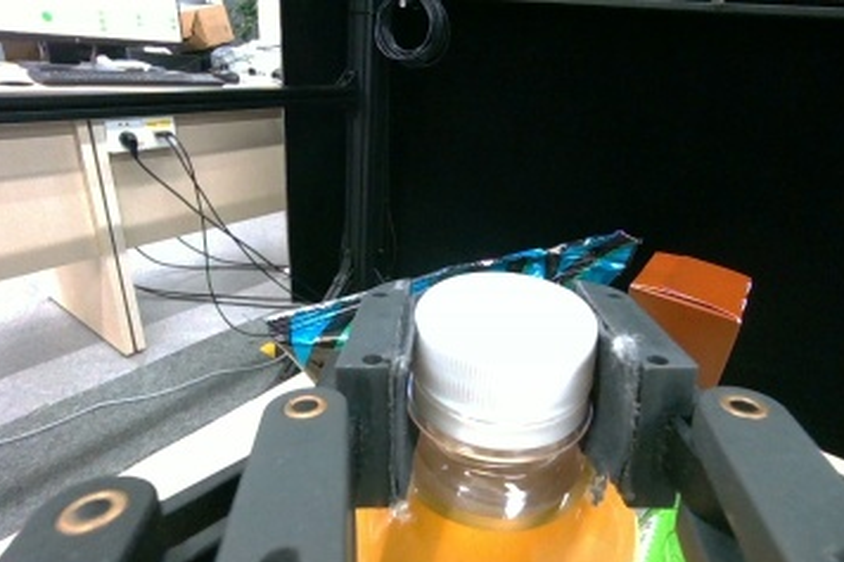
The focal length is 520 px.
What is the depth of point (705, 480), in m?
0.066
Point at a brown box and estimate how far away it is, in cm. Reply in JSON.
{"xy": [207, 32], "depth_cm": 168.5}
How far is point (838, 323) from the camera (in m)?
0.956
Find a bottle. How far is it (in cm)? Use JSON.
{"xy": [496, 511], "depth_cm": 7.8}
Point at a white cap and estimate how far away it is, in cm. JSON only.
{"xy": [510, 397], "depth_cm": 7.2}
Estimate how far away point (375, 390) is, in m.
0.075
